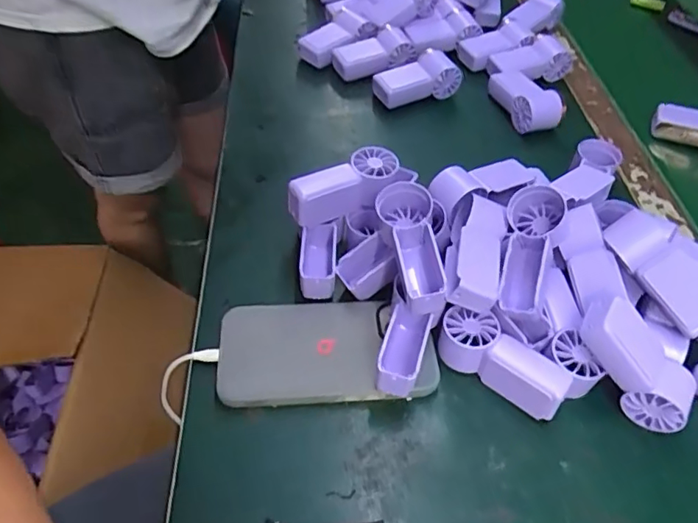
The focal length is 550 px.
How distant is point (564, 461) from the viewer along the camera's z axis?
0.35 meters

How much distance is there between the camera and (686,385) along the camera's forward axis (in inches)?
14.33

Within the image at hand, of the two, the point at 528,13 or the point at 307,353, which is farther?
the point at 528,13

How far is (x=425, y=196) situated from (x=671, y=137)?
381 millimetres

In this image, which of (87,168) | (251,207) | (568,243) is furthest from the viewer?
(87,168)

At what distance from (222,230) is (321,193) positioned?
3.94 inches

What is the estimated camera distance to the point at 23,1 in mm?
530

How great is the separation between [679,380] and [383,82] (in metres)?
0.43

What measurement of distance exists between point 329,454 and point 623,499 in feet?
0.61

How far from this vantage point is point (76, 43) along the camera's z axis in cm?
58.0

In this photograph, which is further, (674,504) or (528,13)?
(528,13)

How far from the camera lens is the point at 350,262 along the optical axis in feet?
1.39

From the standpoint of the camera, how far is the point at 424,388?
1.239ft

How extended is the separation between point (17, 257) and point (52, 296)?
0.260 feet

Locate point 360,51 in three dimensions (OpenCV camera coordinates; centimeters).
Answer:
(1.4, -25.1, 65.3)

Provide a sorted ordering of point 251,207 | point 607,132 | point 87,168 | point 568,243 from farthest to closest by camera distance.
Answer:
point 87,168, point 607,132, point 251,207, point 568,243

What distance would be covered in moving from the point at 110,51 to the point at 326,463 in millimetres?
487

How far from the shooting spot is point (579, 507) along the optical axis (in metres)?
0.34

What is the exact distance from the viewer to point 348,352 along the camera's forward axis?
1.266 feet

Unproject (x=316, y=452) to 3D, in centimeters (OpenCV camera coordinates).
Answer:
(-2.1, 12.3, 35.4)

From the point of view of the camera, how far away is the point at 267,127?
56.5 centimetres

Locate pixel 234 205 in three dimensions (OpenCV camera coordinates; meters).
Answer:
(-0.102, -0.050, 0.488)

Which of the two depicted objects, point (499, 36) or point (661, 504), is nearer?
point (661, 504)
